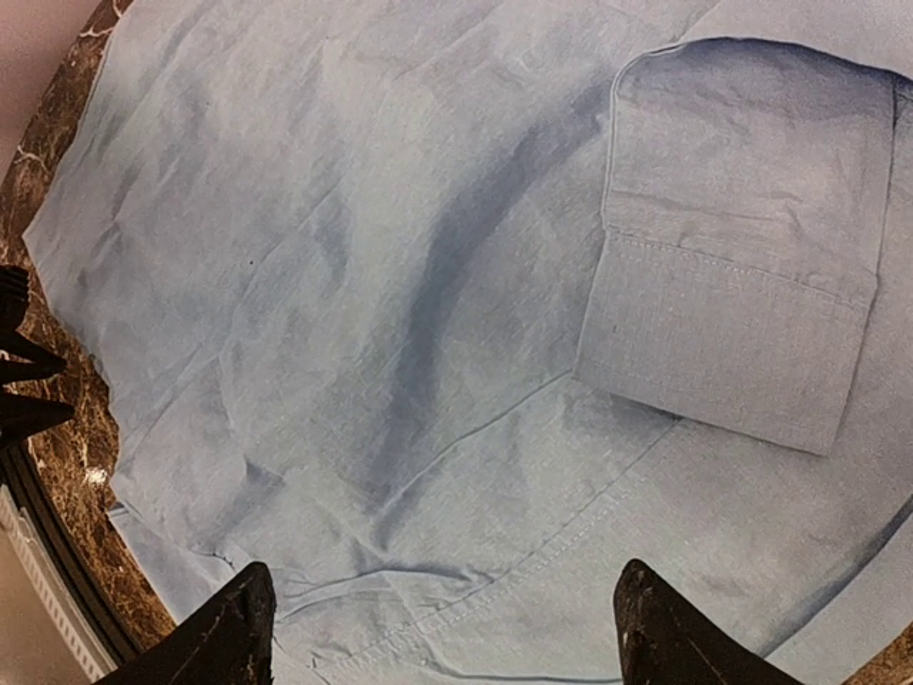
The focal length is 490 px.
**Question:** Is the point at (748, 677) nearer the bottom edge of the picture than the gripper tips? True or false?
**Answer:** true

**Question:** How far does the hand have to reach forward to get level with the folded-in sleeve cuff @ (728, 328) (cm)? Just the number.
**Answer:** 8.8

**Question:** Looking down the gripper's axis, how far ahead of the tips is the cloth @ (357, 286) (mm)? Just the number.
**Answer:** 137

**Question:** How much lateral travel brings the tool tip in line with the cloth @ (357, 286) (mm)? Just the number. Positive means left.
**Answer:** +39

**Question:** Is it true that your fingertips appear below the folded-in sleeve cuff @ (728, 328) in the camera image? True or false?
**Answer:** true

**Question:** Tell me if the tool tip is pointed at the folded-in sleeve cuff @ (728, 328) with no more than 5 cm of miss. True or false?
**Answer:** false

